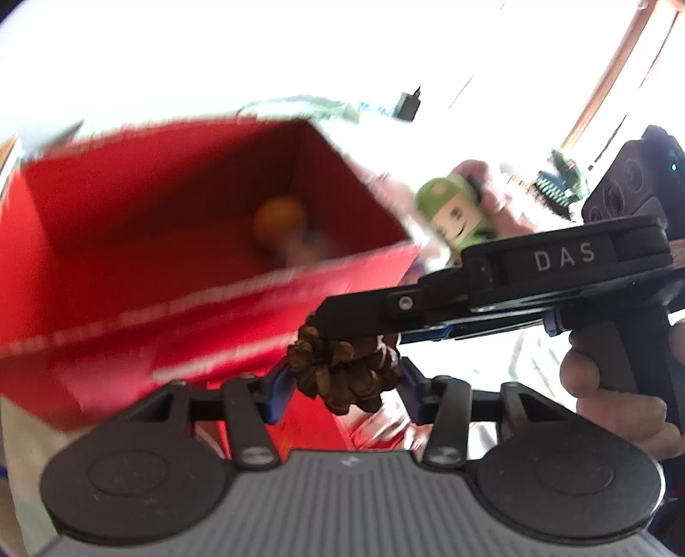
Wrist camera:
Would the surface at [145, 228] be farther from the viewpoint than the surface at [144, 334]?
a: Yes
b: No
a
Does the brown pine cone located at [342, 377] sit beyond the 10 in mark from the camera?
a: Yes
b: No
b
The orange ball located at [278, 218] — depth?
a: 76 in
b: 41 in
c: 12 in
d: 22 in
c
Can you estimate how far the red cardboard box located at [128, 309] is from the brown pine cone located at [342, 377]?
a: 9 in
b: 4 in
a
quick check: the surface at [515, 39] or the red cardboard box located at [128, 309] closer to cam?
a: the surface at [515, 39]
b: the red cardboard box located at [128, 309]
b
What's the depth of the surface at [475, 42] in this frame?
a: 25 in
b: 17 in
a
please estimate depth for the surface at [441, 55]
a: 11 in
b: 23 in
b
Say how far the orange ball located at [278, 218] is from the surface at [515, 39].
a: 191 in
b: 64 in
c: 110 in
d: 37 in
d
